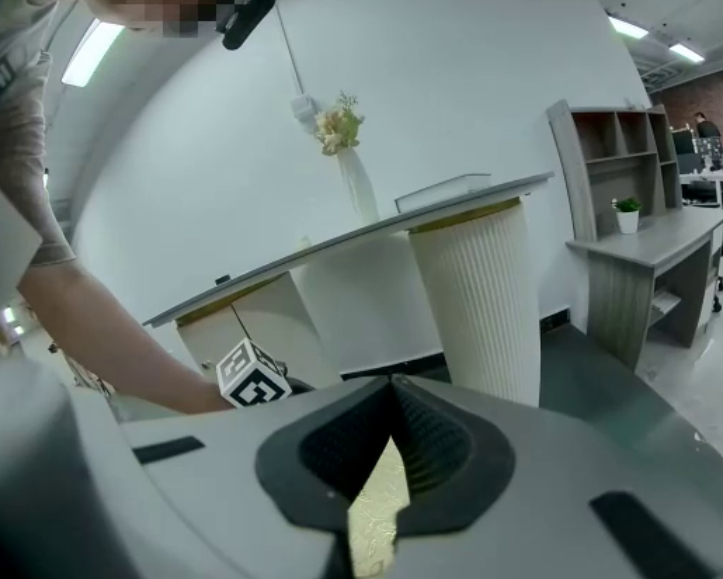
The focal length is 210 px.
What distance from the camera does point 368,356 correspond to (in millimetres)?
1056

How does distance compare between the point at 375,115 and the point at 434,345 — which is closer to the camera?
the point at 375,115

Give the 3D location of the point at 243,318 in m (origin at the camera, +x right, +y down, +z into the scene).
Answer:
(-0.295, 0.074, 0.509)

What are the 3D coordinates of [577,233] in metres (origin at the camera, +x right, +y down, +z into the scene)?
(0.985, -0.243, 0.668)

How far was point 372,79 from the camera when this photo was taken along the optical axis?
0.644m

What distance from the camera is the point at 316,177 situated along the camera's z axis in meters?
0.821

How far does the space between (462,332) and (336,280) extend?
609mm

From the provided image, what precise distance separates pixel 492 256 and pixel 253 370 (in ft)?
1.410

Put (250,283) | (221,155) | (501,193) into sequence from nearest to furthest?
(501,193), (250,283), (221,155)

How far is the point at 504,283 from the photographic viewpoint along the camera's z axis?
1.224 feet

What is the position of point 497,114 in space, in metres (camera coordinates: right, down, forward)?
(0.536, -0.713, 0.597)

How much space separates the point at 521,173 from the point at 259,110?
1201 mm

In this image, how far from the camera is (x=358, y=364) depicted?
1082 mm

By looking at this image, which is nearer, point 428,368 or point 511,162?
point 511,162

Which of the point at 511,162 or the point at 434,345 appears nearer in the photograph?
the point at 511,162

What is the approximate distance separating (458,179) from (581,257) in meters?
0.942

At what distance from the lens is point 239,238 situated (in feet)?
3.183

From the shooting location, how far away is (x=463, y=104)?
0.614 meters

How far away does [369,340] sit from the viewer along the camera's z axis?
3.357 ft

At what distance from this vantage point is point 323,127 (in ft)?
1.463

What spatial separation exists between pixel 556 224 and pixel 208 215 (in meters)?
1.691

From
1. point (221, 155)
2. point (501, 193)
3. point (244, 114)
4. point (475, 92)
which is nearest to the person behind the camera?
point (501, 193)

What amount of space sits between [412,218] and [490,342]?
0.340 metres
